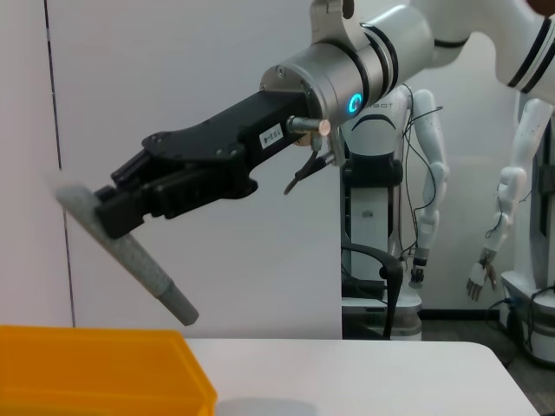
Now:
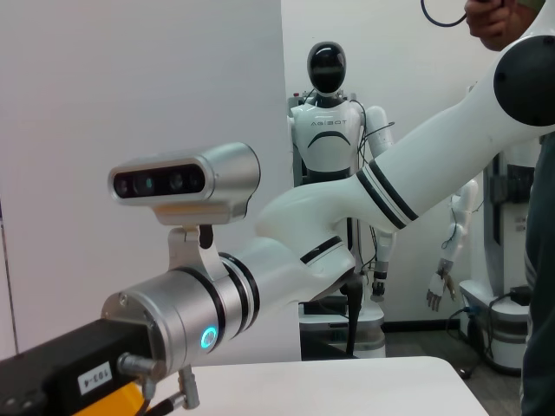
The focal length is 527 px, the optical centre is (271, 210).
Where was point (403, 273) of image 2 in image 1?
[443, 261]
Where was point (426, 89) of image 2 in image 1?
[477, 74]
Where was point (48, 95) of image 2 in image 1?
[111, 73]
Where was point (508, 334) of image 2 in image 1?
[549, 327]
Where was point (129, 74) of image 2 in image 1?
[187, 54]
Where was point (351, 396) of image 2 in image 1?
[391, 374]
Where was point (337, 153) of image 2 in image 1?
[382, 137]
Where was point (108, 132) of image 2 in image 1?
[165, 110]
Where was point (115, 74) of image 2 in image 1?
[174, 53]
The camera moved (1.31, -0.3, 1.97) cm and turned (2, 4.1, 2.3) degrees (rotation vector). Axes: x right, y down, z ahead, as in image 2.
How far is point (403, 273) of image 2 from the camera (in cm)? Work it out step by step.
In image 1: (443, 261)
Lens distortion: small
Corrected for the turn = (443, 261) rotated by (-2, -4.1, -2.3) degrees = (405, 272)
Disparity in x = 405 - 403 = 2 px, too small to triangulate
Depth by eye ≈ 278.5 cm
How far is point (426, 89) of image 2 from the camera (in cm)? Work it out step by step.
In image 1: (477, 74)
Lens distortion: small
Corrected for the turn = (477, 74) rotated by (-2, -4.1, -2.3) degrees = (428, 89)
Disparity in x = 428 - 426 = 2 px, too small to triangulate
Depth by eye ≈ 262.4 cm
